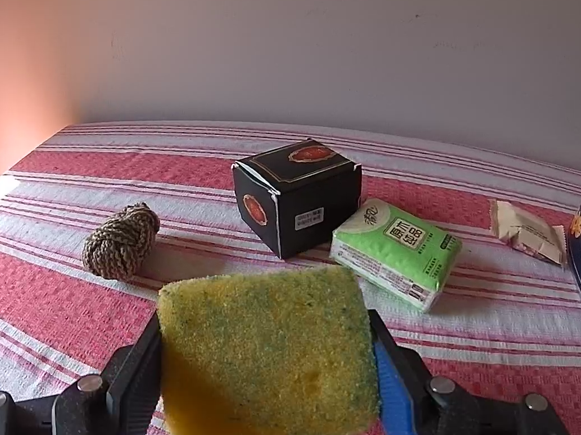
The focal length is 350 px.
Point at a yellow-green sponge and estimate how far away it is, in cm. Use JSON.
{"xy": [266, 356], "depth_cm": 9.4}
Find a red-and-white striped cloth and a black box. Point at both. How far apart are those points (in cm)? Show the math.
Red-and-white striped cloth: pixel (36, 323), depth: about 17.6 cm
Black box: pixel (297, 196), depth: about 18.9 cm
Gap in the image plane: about 17.8 cm
Depth gap = 18.9 - 17.6 = 1.3 cm
Straight-line distance = sqrt(gap in the image plane^2 + depth gap^2) = sqrt(17.8^2 + 1.3^2) = 17.8 cm
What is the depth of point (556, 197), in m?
0.256
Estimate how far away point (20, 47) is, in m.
0.409
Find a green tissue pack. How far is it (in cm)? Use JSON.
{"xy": [398, 252], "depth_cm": 17.3}
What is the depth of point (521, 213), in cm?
20.3
